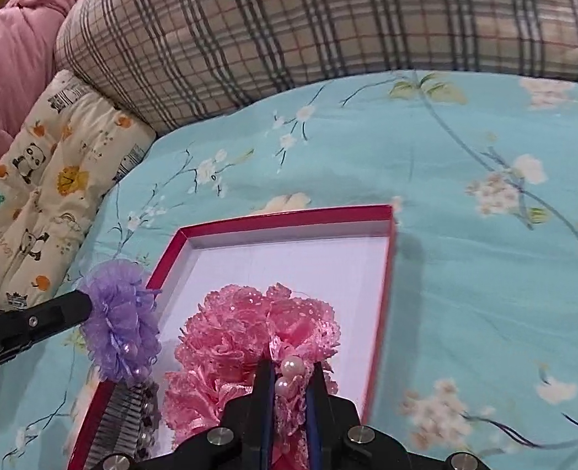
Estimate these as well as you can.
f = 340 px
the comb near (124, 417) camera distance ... 0.218 m.
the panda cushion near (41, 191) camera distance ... 0.492 m.
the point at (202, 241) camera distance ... 0.332 m.
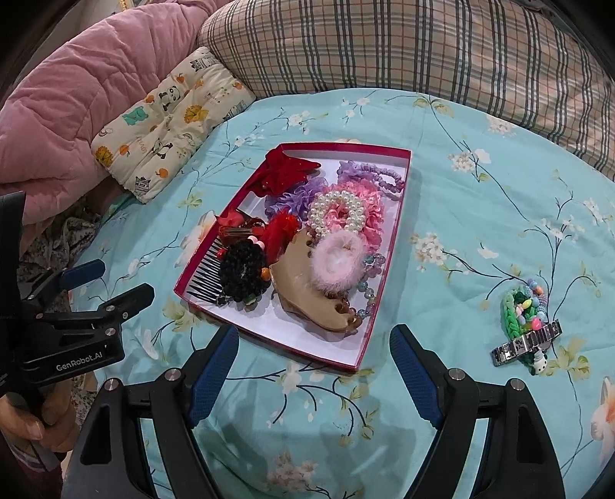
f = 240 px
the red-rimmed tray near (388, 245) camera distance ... 0.238 m.
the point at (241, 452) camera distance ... 0.148 m.
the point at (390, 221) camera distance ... 0.255 m.
